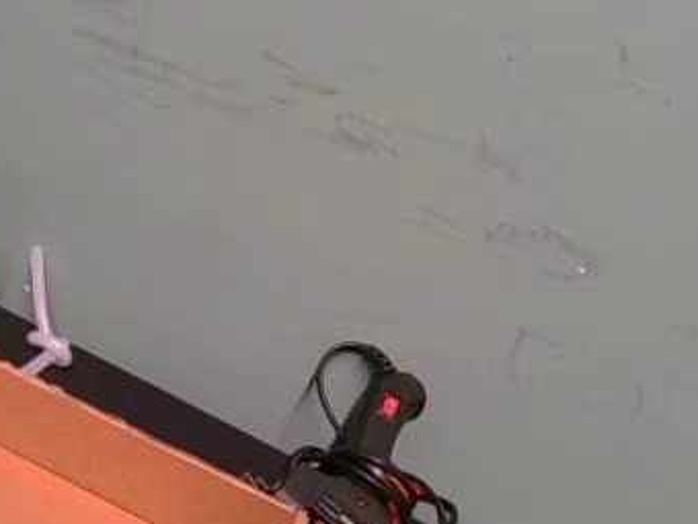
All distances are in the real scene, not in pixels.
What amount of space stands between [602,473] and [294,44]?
255 millimetres

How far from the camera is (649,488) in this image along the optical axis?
1.315 feet

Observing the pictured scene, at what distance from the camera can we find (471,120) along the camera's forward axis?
1.230 feet

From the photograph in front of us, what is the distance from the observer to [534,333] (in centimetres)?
39.3

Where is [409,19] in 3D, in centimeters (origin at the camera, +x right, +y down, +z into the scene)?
(2.6, -10.6, 36.9)

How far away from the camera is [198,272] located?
0.42 m

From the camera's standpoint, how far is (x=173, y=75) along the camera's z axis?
0.40 meters

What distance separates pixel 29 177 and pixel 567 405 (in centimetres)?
30.4

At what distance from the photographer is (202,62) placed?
1.292 ft

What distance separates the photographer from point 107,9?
1.302ft

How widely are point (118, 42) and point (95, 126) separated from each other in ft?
0.14

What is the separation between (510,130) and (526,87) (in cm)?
1.9

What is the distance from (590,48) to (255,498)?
0.768 ft

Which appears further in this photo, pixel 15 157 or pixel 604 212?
pixel 15 157

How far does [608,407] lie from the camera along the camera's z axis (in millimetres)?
395

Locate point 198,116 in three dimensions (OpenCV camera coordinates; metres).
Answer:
(-0.075, -0.071, 0.401)

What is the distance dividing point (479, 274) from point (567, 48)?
106 millimetres

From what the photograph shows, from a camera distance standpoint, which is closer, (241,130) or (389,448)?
(389,448)

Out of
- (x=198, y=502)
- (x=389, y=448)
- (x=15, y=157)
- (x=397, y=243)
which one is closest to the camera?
(x=198, y=502)

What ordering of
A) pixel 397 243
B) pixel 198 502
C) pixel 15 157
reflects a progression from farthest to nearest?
pixel 15 157 > pixel 397 243 > pixel 198 502

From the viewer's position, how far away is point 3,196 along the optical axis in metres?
0.44

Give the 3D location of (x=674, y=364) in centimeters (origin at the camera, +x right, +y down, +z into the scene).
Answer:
(14.9, 4.8, 38.3)

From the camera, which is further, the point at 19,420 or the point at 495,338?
the point at 495,338
